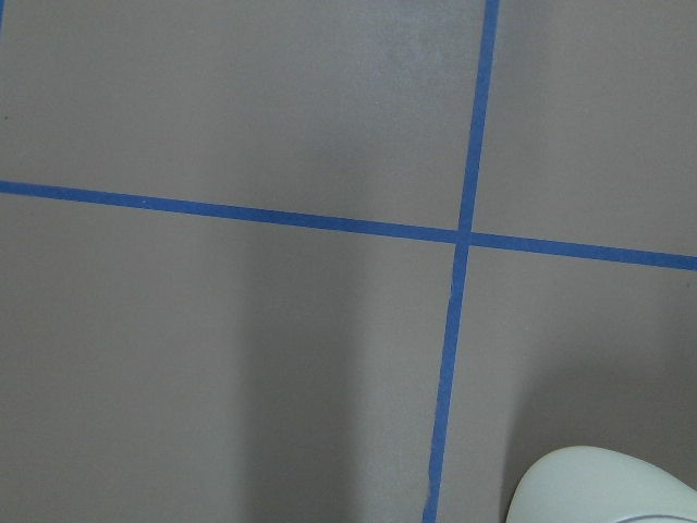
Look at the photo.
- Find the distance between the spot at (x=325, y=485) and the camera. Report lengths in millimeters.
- 389 mm
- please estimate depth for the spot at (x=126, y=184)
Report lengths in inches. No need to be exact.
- 16 in
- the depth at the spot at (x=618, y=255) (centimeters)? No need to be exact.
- 37 cm
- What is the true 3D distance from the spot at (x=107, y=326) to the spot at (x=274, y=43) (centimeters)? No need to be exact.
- 26 cm
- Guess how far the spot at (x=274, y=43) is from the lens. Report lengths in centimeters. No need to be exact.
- 40 cm
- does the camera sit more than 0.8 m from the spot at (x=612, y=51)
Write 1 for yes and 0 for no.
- 0
